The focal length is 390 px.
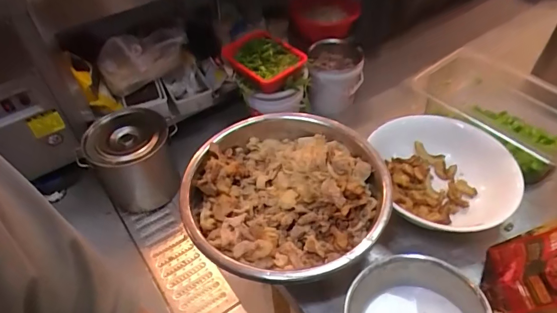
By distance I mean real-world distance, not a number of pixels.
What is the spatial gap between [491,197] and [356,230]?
0.660ft

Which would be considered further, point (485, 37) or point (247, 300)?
point (485, 37)

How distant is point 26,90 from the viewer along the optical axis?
1.13 m

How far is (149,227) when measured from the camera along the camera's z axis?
1.47m

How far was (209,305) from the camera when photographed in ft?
4.34

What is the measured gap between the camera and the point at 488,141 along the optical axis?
56.0cm

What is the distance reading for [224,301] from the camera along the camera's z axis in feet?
4.30

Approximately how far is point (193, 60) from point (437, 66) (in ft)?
3.49

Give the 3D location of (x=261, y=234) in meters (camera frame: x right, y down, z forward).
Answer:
(-0.021, 0.097, 0.484)

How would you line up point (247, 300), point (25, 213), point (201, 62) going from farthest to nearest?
point (201, 62)
point (247, 300)
point (25, 213)

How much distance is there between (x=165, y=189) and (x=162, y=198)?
4.0 cm

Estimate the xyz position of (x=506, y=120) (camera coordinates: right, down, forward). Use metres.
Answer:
(0.378, -0.061, 0.651)

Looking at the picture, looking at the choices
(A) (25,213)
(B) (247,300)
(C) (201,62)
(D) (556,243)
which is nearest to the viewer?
(A) (25,213)

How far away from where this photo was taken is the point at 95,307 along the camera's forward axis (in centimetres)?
26.1

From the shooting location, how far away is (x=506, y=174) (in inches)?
20.49

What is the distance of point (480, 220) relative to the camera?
526mm

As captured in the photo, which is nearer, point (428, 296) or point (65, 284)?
point (65, 284)

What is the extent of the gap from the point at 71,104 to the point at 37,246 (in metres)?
1.17

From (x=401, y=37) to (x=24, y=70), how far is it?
1.32 m

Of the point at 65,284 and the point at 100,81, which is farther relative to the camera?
the point at 100,81

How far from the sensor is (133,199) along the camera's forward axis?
1.42m

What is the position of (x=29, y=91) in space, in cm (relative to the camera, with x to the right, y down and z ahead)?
(-72.2, -18.9, 113.6)

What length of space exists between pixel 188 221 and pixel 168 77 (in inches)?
44.43
